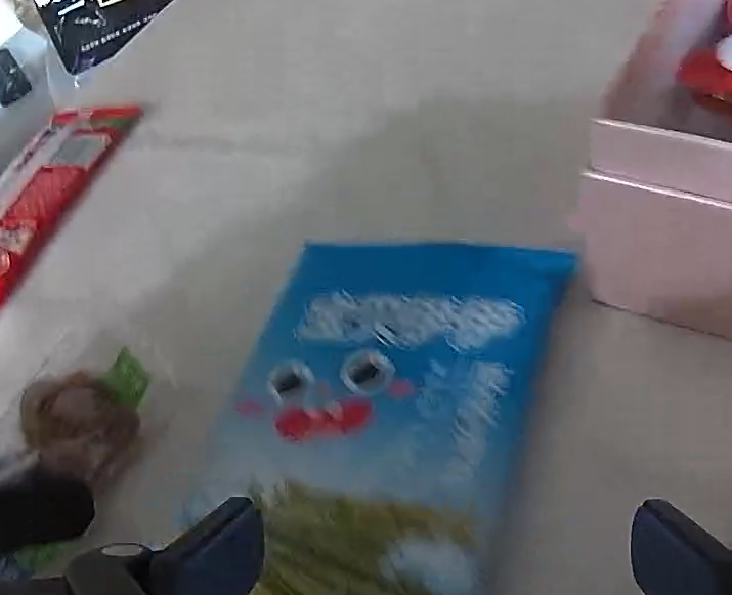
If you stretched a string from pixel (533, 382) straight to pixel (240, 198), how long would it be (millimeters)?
approximately 153 mm
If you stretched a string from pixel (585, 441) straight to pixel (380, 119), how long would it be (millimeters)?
approximately 173 mm
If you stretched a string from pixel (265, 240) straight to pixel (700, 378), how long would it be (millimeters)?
approximately 160 mm
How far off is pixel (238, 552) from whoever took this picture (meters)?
approximately 0.117 m
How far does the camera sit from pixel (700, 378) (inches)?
approximately 7.6 in
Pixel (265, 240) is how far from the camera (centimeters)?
approximately 27.9 cm
